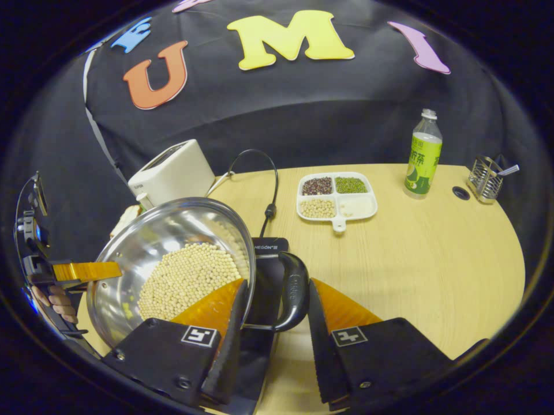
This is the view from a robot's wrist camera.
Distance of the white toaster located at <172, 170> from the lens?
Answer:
approximately 350 mm
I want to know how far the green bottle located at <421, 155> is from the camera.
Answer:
approximately 264 mm
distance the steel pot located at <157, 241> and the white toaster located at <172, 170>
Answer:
approximately 191 mm
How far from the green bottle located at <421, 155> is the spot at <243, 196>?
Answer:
approximately 420 mm
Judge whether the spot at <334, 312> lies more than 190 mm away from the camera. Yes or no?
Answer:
no
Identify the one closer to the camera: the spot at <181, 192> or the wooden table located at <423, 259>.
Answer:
the wooden table located at <423, 259>
